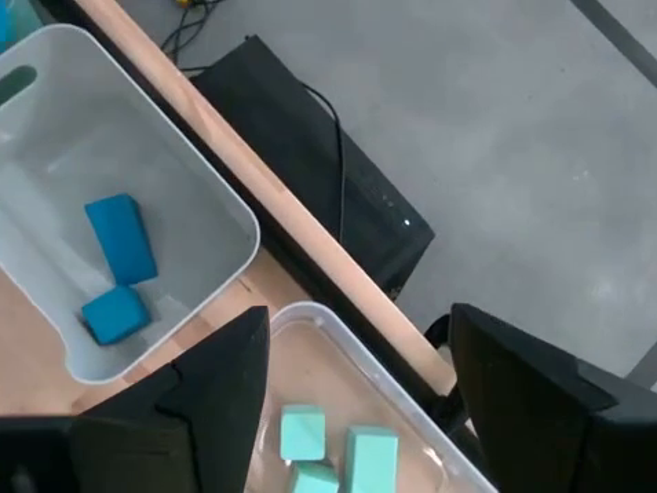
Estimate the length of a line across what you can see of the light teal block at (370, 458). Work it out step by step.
Physical size ≈ 3.5 cm
Edges: (346, 458), (396, 460)
Size in pixels = √((396 − 346)² + (460 − 458)²) = 50 px
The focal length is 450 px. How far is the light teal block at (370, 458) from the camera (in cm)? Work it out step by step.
Depth = focal length × physical size ÷ size in pixels = 450 × 3.5 ÷ 50 = 31.5 cm
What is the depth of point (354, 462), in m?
0.30
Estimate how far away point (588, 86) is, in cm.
139.7
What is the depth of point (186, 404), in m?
0.06
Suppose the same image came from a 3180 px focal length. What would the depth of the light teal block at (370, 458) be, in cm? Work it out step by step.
Depth = focal length × physical size ÷ size in pixels = 3180 × 3.5 ÷ 50 = 222.6 cm
